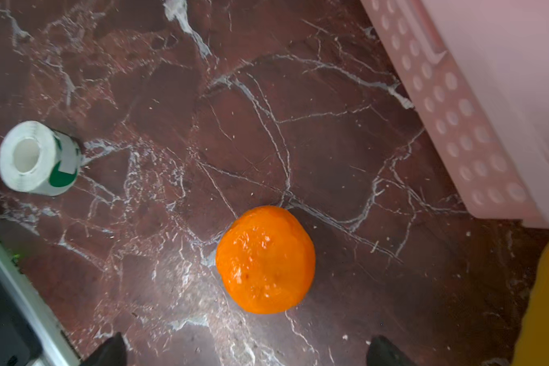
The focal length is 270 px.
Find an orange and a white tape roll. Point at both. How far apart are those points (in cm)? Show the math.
Orange: pixel (265, 252), depth ≈ 16.3 cm
White tape roll: pixel (39, 155), depth ≈ 21.6 cm
Offset across the image ≈ 18.5 cm
Depth offset = 21.6 - 16.3 = 5.3 cm
Total distance = sqrt(offset across the image^2 + depth offset^2) = sqrt(18.5^2 + 5.3^2) = 19.2 cm
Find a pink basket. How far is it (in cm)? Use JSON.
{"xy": [514, 51], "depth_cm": 18.4}
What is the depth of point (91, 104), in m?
0.245
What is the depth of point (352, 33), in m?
0.209
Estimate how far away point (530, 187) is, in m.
0.105
